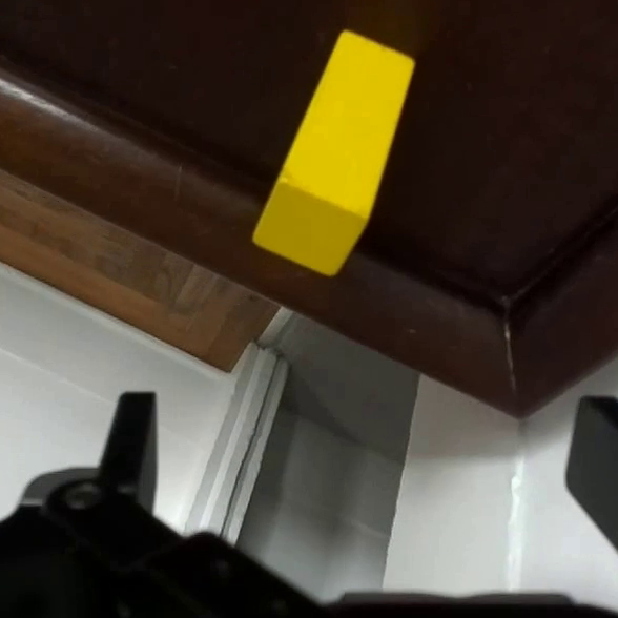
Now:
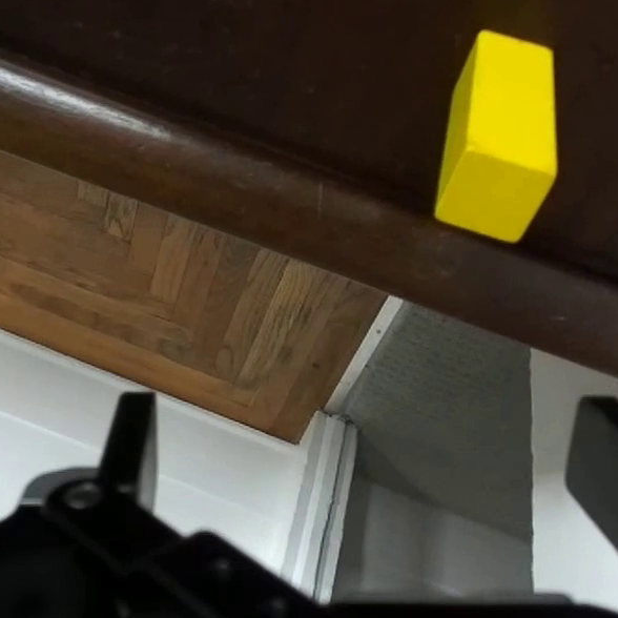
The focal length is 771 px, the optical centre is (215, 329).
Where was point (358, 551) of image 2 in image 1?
[277, 483]
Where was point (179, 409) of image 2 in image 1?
[117, 329]
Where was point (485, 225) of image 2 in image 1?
[302, 257]
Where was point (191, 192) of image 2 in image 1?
[43, 163]
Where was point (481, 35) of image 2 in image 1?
[343, 36]
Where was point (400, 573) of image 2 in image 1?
[315, 506]
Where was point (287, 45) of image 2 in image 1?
[147, 17]
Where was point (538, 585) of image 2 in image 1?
[390, 565]
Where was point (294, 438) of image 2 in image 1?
[227, 367]
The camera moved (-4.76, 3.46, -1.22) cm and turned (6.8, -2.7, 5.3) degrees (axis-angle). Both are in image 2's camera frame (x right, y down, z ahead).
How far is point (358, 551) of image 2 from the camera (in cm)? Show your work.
Match in image 1: (277, 483)
Lens distortion: small
Corrected for the turn = (277, 483) rotated by (-6.8, 2.7, -5.3) degrees = (335, 574)
Shift in x = 335 - 358 = -23 px
Pixels from centre = 335 - 215 = 120 px
Depth = (focal length * move right - pixels from centre * move ahead) / shift = (771 * (-4.76) - 120 * (-1.22)) / (-23) = (-3669.96 - (-146.4)) / (-23) = -3523.56 / (-23) = 153.2 cm
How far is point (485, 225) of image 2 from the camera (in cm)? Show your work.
Match in image 1: (302, 257)
Lens distortion: small
Corrected for the turn = (302, 257) rotated by (-6.8, 2.7, -5.3) degrees = (336, 339)
Shift in x = 336 - 485 = -149 px
Pixels from centre = 336 - 215 = 121 px
Depth = (focal length * move right - pixels from centre * move ahead) / shift = (771 * (-4.76) - 121 * (-1.22)) / (-149) = (-3669.96 - (-147.62)) / (-149) = -3522.34 / (-149) = 23.6 cm
